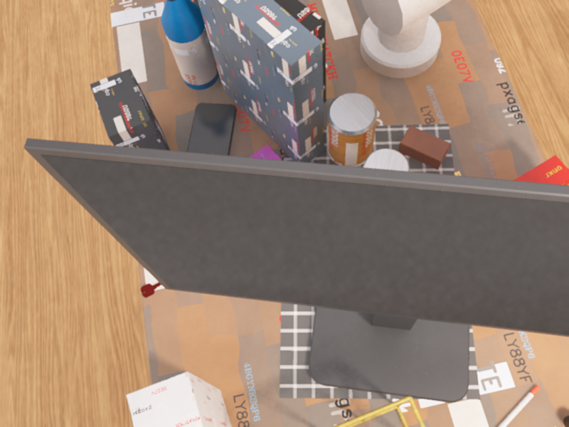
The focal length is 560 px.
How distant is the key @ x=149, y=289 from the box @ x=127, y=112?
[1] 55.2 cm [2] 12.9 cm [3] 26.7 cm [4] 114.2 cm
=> 3
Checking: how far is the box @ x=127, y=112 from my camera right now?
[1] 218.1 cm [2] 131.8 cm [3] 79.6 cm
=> 3
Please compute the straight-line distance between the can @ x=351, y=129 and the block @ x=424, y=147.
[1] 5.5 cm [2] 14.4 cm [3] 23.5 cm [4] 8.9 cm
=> 2
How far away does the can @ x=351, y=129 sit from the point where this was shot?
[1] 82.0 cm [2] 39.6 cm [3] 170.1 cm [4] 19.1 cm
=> 1
